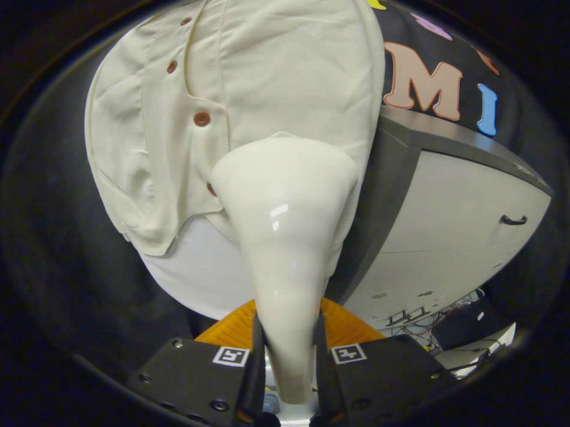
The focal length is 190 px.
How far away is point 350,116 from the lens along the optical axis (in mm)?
124

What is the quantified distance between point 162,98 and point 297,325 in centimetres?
21.7

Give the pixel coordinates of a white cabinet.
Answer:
[460,231]

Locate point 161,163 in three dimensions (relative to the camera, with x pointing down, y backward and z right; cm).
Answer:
(-5.4, -14.4, -11.4)

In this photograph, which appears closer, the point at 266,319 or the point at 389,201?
the point at 266,319

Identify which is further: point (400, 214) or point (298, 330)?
point (400, 214)

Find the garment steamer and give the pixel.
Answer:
(284, 237)

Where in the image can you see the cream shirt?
(276, 77)

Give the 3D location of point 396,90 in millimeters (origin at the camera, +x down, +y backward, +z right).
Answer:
(-384, -335, 291)

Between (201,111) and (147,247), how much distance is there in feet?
0.733

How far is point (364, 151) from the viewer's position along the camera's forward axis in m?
0.140

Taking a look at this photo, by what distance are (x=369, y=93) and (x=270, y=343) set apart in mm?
215

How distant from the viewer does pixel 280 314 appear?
94 millimetres

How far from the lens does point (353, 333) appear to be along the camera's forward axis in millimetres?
78

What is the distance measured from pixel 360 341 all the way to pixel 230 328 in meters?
0.073

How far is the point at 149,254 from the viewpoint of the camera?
0.230 m

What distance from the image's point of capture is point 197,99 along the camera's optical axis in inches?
4.45

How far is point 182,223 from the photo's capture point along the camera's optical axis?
0.189m

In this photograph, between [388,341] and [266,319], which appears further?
[266,319]

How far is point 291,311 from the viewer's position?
0.094 m
